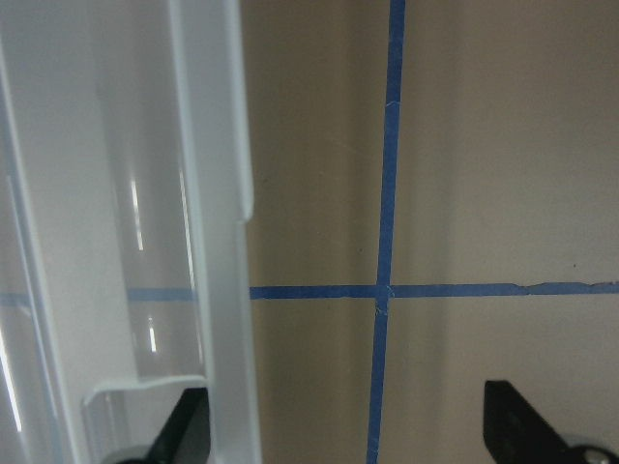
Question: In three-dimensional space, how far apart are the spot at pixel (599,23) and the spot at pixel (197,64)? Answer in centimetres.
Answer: 27.0 cm.

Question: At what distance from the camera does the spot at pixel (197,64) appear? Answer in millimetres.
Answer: 289 mm.

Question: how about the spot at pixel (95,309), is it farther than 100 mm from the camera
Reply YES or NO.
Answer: YES.

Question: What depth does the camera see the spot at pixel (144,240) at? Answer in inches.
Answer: 12.4 in.

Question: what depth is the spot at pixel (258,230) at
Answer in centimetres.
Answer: 31.9 cm.

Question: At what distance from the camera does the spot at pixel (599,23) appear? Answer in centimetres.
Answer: 30.2 cm.

